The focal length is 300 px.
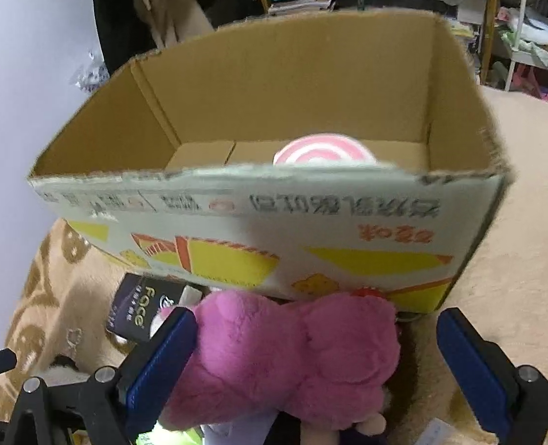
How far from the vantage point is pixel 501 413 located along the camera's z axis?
48mm

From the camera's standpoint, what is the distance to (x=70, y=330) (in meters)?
0.22

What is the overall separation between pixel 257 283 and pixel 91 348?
16.8 cm

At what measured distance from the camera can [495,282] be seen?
0.14 meters

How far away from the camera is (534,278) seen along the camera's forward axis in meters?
0.14

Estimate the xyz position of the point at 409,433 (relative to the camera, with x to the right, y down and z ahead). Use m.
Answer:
(0.066, 0.111, 0.117)

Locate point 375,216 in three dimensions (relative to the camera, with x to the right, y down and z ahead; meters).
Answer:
(0.030, -0.002, 0.085)

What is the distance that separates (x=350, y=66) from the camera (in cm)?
18.4

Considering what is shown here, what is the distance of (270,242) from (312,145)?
0.233ft

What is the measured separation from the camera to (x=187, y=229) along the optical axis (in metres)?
0.12

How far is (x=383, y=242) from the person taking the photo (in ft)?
0.31

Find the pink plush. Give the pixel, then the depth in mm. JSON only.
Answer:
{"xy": [288, 366], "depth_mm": 107}

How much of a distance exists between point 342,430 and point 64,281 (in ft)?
1.02

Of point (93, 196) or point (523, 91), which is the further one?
point (523, 91)

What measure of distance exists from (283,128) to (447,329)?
7.97 inches

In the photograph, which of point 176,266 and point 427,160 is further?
point 427,160

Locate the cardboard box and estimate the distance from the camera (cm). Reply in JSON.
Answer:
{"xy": [268, 219], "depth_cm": 10.1}

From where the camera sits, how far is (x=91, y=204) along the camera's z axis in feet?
0.44

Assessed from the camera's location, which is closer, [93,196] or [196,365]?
[196,365]
